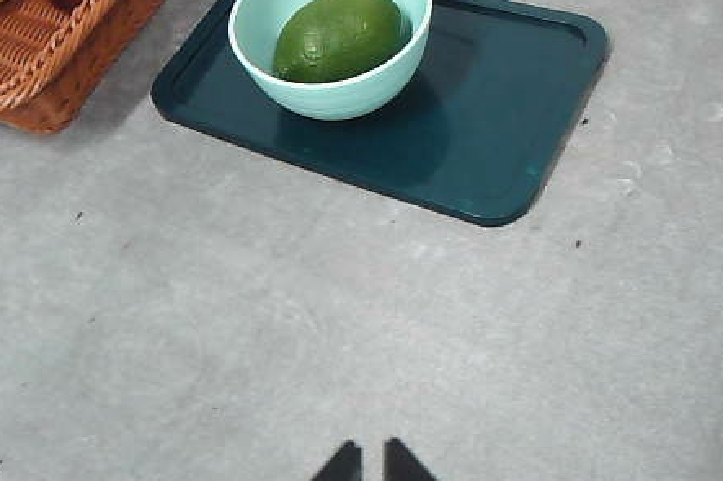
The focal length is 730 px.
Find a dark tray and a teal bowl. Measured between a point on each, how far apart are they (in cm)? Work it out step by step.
Dark tray: at (519, 95), depth ≈ 45.2 cm
Teal bowl: at (325, 98), depth ≈ 41.4 cm
Difference in the image plane ≈ 11.7 cm
Depth difference = 45.2 − 41.4 = 3.8 cm
Distance = √(difference in the image plane² + depth difference²) = √(11.7² + 3.8²) = 12.3 cm
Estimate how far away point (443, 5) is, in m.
0.501
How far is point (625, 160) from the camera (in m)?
0.422
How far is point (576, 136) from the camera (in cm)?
43.5
